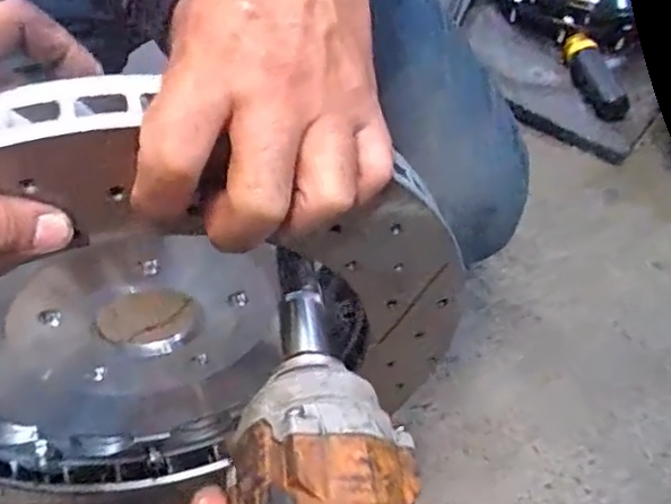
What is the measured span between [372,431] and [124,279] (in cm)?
19.2

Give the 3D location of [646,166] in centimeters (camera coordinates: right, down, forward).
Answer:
(34.4, -9.4, 72.8)

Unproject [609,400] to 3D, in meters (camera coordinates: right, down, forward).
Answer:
(0.236, 0.128, 0.567)

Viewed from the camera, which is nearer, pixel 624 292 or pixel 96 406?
pixel 96 406

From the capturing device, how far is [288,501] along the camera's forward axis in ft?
0.75

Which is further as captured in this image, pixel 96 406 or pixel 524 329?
pixel 524 329

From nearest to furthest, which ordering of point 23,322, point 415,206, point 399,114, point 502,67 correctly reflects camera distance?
point 415,206 → point 23,322 → point 399,114 → point 502,67

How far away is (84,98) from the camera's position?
0.25 meters

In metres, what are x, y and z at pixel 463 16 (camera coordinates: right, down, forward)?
(0.176, -0.323, 0.902)

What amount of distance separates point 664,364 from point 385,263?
364 mm

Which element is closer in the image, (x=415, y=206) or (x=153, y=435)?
(x=415, y=206)

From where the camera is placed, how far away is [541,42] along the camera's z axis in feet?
2.81

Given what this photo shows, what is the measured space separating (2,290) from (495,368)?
0.41 meters

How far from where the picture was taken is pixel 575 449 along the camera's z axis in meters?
0.54

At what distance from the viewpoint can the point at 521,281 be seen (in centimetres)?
65.0

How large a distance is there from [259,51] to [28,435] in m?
0.32

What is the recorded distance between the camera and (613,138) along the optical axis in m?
0.76

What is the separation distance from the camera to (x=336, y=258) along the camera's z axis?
33.4 centimetres

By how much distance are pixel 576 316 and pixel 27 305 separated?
1.562ft

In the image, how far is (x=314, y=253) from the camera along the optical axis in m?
0.33

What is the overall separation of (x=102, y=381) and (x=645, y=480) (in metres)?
0.42

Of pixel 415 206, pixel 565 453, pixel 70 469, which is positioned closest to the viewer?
pixel 415 206

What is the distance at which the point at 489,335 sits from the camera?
61.0 centimetres
